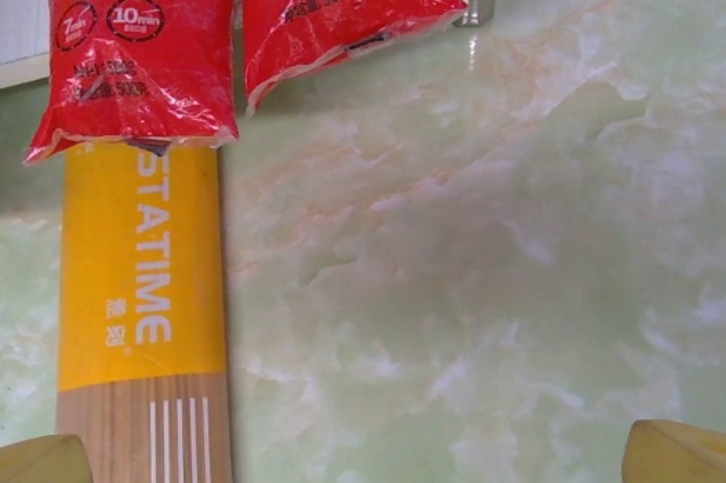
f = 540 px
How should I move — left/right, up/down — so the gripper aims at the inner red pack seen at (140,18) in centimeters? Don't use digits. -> left eight centimetres, then up six centimetres
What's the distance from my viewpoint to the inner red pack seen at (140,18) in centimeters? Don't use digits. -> twenty centimetres
